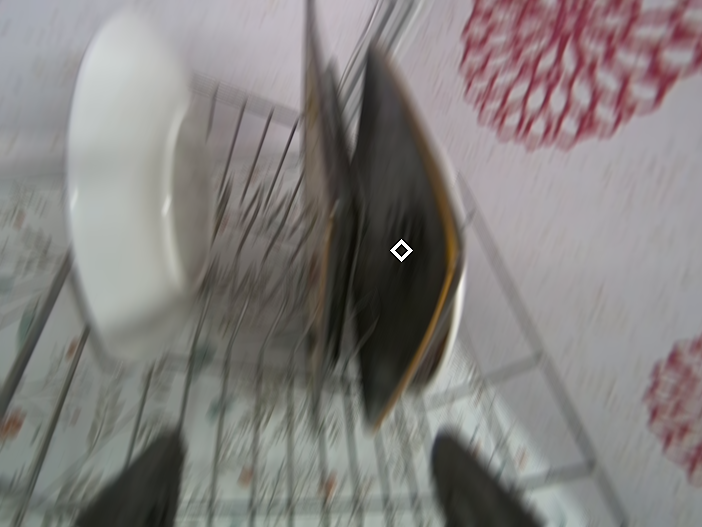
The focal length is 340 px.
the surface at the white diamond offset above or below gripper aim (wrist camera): up 12 millimetres
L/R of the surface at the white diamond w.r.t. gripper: right
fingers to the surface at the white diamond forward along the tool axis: 96 millimetres
